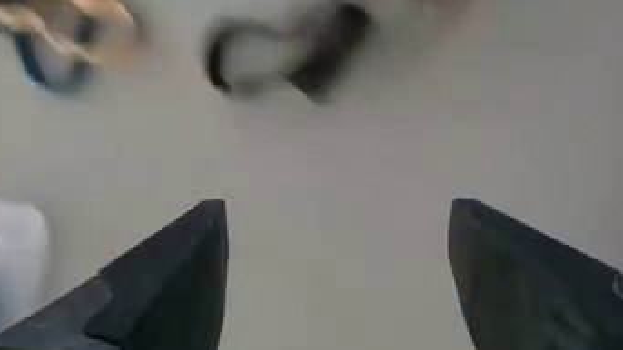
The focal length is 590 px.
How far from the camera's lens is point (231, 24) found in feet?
1.182

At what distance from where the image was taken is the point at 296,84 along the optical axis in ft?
1.091

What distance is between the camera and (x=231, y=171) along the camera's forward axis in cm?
35.7

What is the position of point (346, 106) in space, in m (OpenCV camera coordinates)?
(0.019, -0.039, 0.325)

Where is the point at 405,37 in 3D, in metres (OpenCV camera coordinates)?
(0.050, -0.074, 0.310)

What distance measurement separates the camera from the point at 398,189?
311 mm

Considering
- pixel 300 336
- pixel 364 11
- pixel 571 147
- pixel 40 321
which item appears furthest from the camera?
pixel 300 336

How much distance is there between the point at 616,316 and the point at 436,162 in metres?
0.239

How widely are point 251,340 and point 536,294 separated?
0.288m

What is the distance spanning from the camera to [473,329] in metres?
0.097

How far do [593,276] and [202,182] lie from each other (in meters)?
0.308

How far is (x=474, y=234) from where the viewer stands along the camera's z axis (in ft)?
0.312

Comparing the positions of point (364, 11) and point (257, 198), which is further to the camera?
point (257, 198)

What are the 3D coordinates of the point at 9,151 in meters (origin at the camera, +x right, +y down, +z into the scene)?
(-0.236, -0.018, 0.448)

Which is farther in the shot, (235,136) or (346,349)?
(235,136)

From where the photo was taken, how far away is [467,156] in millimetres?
295

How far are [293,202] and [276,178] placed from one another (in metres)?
0.017

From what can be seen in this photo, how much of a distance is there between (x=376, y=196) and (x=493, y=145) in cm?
6.5

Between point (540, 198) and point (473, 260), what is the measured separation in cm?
20.0

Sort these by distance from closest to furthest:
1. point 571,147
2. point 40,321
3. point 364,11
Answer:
point 40,321 < point 571,147 < point 364,11

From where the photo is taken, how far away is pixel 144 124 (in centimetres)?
38.9

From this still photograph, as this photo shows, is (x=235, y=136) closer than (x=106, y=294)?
No

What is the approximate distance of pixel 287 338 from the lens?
1.103 ft
